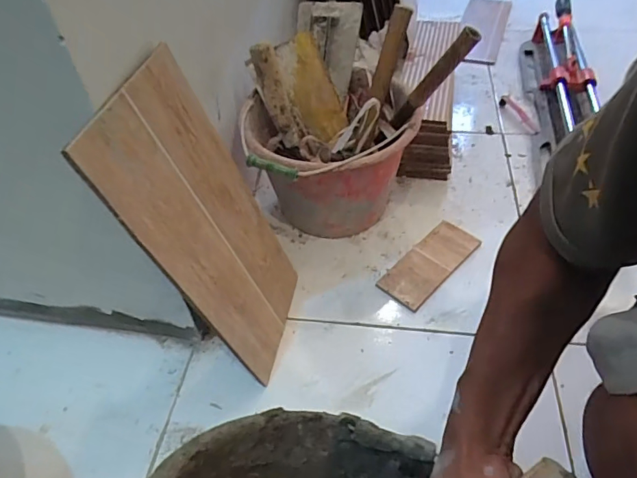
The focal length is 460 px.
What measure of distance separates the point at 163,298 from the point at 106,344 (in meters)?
0.14

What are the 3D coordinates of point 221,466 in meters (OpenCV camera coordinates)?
(-0.083, 0.195, 0.398)

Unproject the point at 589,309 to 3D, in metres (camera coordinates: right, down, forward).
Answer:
(0.225, 0.059, 0.385)

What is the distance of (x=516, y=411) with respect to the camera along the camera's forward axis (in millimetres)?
352

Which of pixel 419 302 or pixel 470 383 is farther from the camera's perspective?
pixel 419 302

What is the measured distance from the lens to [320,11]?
750 mm

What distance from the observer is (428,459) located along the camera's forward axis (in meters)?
0.42

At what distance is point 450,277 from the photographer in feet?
2.40

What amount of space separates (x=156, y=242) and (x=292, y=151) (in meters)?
0.37

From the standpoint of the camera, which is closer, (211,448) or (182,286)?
(211,448)

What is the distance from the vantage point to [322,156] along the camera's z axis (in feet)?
2.12

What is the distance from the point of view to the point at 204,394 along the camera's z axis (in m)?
0.63

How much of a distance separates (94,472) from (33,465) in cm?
8.3

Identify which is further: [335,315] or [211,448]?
[335,315]

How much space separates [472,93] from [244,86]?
61.0 cm

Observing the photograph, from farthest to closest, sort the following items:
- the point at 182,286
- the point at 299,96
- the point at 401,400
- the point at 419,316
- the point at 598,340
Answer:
the point at 299,96 > the point at 419,316 > the point at 401,400 > the point at 182,286 > the point at 598,340

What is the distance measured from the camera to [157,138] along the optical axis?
1.536 feet

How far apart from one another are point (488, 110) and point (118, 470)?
0.98 m

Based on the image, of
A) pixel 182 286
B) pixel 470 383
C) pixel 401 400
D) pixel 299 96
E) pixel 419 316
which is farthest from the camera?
pixel 299 96

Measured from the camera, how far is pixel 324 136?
77.2 cm

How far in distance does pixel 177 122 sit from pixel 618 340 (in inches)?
17.31

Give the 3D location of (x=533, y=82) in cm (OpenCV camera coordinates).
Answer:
(51.2, -37.3, 110.7)

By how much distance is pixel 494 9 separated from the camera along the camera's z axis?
142.3 centimetres
